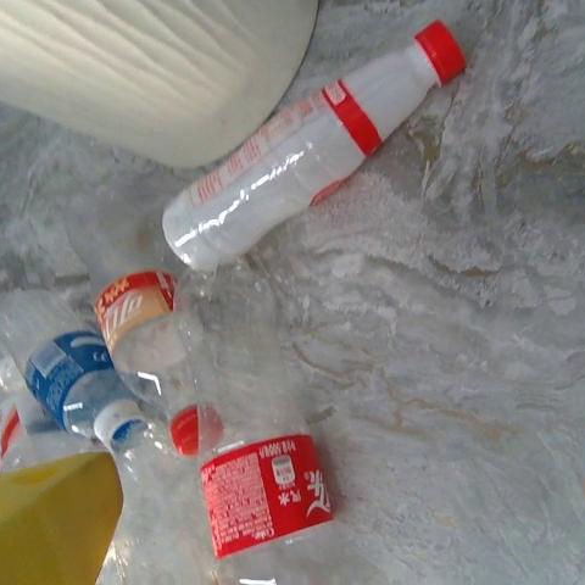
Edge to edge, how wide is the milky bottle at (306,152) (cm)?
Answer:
My estimate is 5.3 cm.
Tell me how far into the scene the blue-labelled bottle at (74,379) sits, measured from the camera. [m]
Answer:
0.338 m or so.
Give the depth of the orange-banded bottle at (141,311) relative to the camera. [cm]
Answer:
Somewhere near 31.2 cm.
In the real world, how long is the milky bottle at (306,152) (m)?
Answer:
0.203 m.
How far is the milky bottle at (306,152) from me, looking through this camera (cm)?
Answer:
26.6 cm or so.
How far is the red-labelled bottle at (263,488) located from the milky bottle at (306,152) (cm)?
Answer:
My estimate is 17.7 cm.
